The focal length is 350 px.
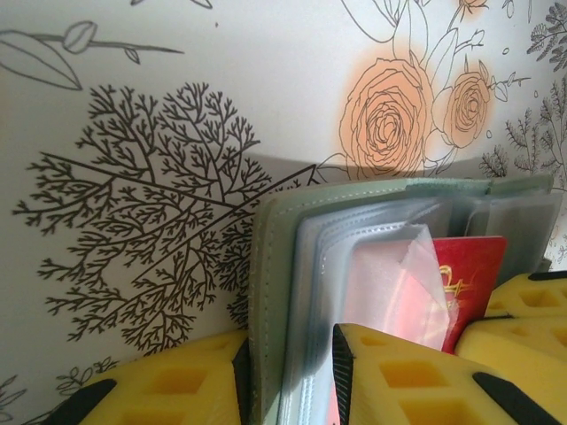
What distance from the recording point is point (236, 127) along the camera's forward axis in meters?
0.074

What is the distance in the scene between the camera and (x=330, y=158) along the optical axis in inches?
3.58

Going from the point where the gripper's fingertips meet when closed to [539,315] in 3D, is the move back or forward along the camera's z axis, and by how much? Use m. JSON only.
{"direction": "forward", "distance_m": 0.019}

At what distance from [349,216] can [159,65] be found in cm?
5.6

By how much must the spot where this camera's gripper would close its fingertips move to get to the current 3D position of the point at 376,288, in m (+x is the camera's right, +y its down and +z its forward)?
(0.024, -0.013, 0.004)

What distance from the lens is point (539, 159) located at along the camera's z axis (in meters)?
0.168

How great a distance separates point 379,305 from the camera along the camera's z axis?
0.100 meters

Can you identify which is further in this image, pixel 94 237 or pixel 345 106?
pixel 345 106

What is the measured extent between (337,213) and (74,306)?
0.061 meters

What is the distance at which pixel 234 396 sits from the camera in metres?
0.070

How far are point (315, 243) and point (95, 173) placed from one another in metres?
0.049

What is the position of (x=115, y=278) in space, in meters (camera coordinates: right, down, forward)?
(-0.034, 0.013, 0.068)

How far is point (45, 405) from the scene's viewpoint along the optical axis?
0.218ft

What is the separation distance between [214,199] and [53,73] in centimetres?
3.6

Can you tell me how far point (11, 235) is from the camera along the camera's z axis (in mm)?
56

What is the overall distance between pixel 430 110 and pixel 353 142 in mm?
34

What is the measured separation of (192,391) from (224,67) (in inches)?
2.58

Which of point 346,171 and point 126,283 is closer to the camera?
point 126,283

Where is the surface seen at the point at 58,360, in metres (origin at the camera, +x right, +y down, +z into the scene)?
(-0.044, 0.028, 0.066)

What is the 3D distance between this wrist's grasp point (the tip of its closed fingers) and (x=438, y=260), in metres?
0.048

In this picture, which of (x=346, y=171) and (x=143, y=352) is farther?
(x=346, y=171)

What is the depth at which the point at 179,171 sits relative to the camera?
0.070 m

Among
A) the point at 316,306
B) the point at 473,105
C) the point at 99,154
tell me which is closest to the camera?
the point at 99,154

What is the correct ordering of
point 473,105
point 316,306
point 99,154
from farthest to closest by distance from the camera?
point 473,105 > point 316,306 > point 99,154

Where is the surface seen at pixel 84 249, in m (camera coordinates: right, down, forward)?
(-0.037, 0.007, 0.063)

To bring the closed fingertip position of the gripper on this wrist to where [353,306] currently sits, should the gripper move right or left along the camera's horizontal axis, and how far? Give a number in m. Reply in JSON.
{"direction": "right", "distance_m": 0.017}

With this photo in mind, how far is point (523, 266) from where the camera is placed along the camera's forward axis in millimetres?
150
